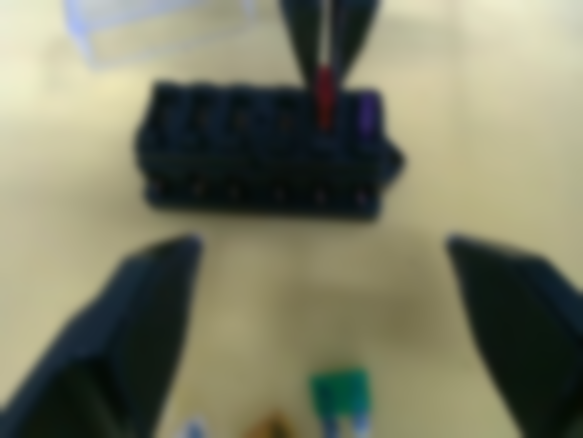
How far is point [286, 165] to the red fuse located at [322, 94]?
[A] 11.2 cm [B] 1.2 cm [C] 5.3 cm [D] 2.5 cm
D
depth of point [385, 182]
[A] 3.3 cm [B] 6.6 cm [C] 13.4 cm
C
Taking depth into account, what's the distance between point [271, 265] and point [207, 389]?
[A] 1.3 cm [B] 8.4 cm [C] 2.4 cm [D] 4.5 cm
D
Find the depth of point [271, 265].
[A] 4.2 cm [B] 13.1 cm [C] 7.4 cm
B
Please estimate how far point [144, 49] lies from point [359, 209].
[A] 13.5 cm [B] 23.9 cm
A
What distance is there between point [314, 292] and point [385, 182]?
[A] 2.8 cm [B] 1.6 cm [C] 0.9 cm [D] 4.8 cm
D
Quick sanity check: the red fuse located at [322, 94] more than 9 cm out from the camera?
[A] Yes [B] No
A
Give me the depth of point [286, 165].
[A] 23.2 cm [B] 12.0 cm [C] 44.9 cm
B
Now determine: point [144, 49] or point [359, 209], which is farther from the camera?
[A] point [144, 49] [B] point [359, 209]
A
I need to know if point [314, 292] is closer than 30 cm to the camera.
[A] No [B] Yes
B
